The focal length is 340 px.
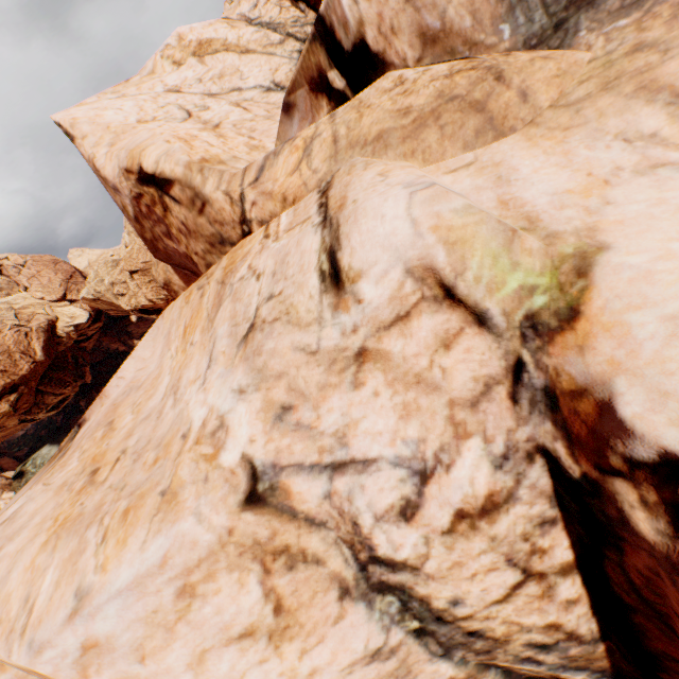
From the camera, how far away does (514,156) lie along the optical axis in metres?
6.05

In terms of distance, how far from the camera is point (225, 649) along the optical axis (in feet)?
16.1

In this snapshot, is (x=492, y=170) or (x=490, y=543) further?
(x=492, y=170)

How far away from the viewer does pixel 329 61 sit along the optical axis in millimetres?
8203

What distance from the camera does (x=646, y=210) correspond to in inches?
163

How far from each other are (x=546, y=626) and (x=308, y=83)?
40.8 feet

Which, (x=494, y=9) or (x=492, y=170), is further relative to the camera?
(x=494, y=9)

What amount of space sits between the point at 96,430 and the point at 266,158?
308 inches

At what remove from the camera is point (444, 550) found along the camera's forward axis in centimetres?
488

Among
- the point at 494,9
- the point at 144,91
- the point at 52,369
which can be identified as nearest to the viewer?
the point at 494,9

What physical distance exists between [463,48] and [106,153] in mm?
11395

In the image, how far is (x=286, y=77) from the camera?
16.2m

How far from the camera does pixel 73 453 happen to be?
7.66 metres

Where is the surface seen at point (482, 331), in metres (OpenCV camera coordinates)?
(1.91, -0.11, 4.54)

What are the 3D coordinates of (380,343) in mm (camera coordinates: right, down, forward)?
(590, 54, 4902)

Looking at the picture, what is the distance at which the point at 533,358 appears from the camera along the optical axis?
4.50m

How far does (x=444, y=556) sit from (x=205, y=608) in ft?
11.6

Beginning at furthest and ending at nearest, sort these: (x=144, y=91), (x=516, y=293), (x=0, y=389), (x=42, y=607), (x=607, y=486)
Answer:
(x=0, y=389)
(x=144, y=91)
(x=42, y=607)
(x=516, y=293)
(x=607, y=486)

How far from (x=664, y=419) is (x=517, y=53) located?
732cm

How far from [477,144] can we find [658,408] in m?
5.61

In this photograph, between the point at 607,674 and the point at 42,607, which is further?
the point at 607,674

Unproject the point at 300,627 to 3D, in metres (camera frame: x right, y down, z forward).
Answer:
(-0.58, 4.32, 5.09)

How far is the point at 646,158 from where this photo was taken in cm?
464
